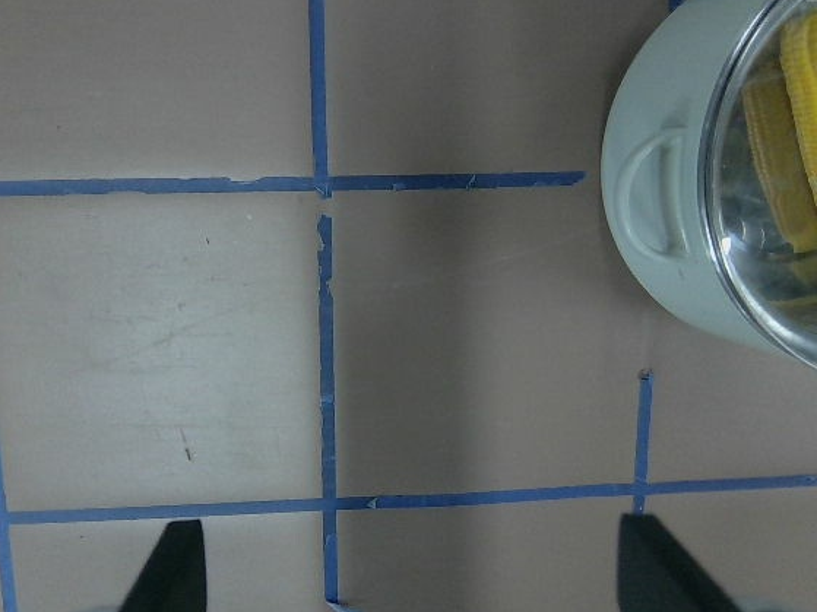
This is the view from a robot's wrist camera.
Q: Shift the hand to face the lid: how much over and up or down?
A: 263 millimetres right / 101 millimetres up.
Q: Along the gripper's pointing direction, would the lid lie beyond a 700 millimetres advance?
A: No.
